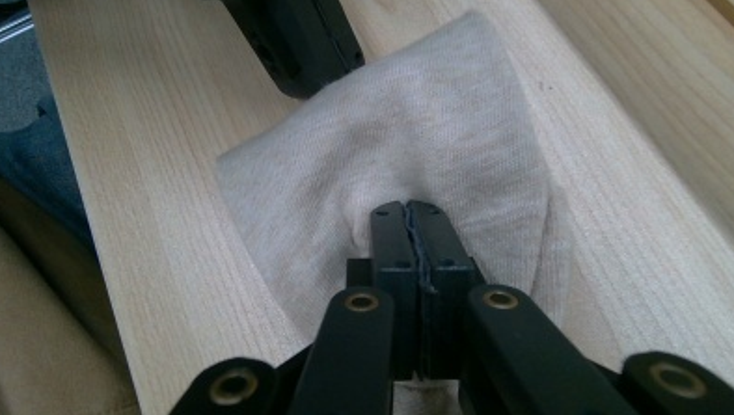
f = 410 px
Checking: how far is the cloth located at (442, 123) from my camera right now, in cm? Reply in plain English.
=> The cloth located at (442, 123) is at a depth of 9.0 centimetres.
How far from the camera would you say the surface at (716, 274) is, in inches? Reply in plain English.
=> From where the picture was taken, the surface at (716, 274) is about 4.2 inches away.
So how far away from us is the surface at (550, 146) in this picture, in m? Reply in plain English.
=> The z-distance from the camera to the surface at (550, 146) is 0.122 metres.
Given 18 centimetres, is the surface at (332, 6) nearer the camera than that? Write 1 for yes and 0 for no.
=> 1
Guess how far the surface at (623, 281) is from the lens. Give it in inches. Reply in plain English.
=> The depth of the surface at (623, 281) is 4.3 inches.
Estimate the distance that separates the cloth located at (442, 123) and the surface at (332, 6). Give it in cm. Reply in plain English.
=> Straight-line distance, the cloth located at (442, 123) to the surface at (332, 6): 4.6 centimetres.
